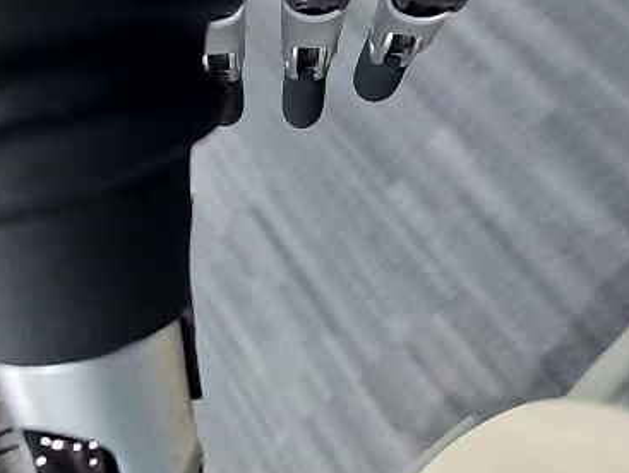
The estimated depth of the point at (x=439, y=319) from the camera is 87.3 cm.
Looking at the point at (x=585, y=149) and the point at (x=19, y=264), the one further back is the point at (x=585, y=149).
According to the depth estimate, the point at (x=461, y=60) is 77.5 cm from the camera.
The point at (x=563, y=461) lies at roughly 31.9 cm from the camera.
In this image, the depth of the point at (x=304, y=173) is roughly 99.5 cm.
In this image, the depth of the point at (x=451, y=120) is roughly 80.1 cm.
